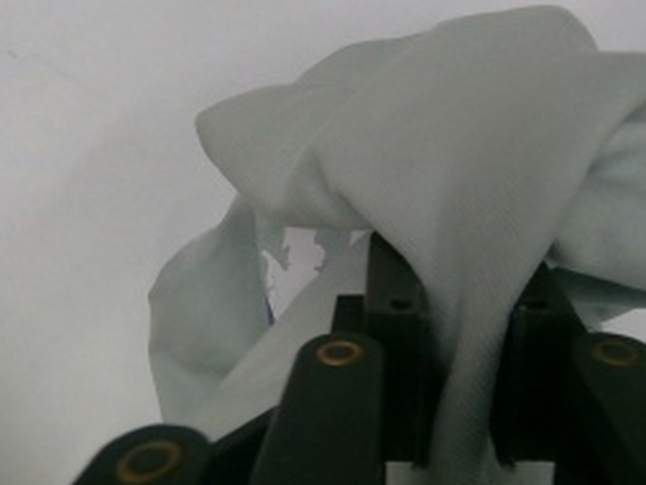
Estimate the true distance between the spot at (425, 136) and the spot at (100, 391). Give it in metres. 0.226 m
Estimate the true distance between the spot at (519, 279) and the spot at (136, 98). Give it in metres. 0.233 m
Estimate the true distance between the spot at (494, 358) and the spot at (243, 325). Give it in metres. 0.187 m
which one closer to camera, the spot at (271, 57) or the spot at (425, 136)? The spot at (425, 136)
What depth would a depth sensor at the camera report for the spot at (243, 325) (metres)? 0.258 m
